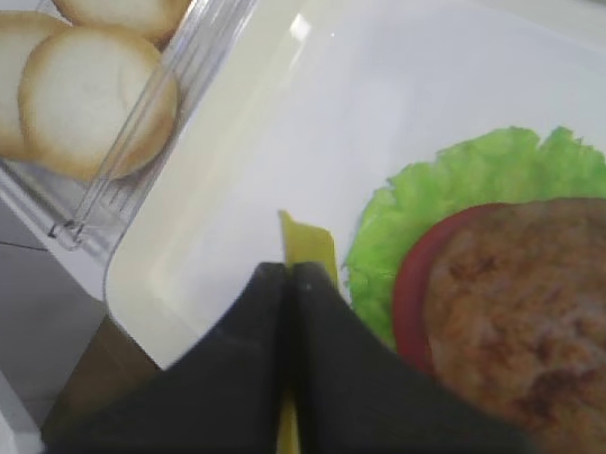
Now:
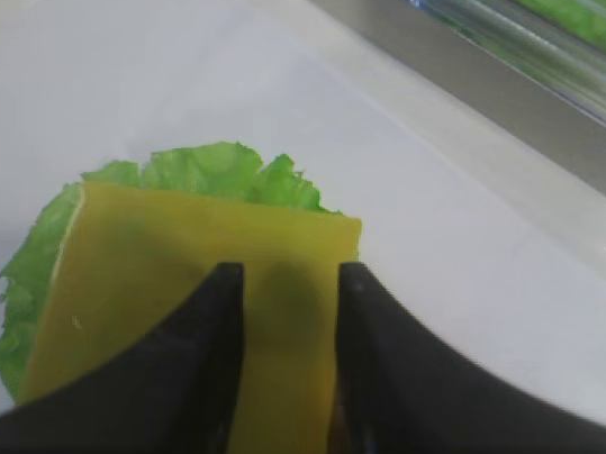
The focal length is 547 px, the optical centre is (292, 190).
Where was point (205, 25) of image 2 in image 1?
[451, 38]
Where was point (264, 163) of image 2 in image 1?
[542, 138]
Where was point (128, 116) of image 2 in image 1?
[403, 129]
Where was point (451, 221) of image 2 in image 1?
out of view
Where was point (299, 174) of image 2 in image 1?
[579, 141]
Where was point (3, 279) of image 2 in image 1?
[346, 269]
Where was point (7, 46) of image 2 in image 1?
[297, 100]
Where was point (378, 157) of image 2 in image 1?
out of view
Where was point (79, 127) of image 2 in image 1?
[365, 147]
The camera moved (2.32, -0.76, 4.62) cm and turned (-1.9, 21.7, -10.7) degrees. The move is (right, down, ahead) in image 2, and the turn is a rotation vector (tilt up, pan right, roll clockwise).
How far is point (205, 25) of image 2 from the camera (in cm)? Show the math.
Match in image 1: (451, 38)
Lens distortion: small
Without the rotation = (451, 38) rotated by (1.9, -21.7, 10.7) degrees = (267, 38)
Shift in x = 267 - 205 = 62 px
Pixels from centre = 267 - 292 = -25 px
Depth = (focal length * move right - pixels from centre * move ahead) / shift = (547 * 2.32 - (-25) * 4.62) / 62 = (1269.04 - (-115.5)) / 62 = 1384.54 / 62 = 22.3 cm
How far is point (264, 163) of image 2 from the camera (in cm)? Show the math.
Match in image 1: (542, 138)
Lens distortion: small
Without the rotation = (542, 138) rotated by (1.9, -21.7, 10.7) degrees = (327, 150)
Shift in x = 327 - 264 = 63 px
Pixels from centre = 327 - 292 = 35 px
Depth = (focal length * move right - pixels from centre * move ahead) / shift = (547 * 2.32 - 35 * 4.62) / 63 = (1269.04 - 161.7) / 63 = 1107.34 / 63 = 17.6 cm
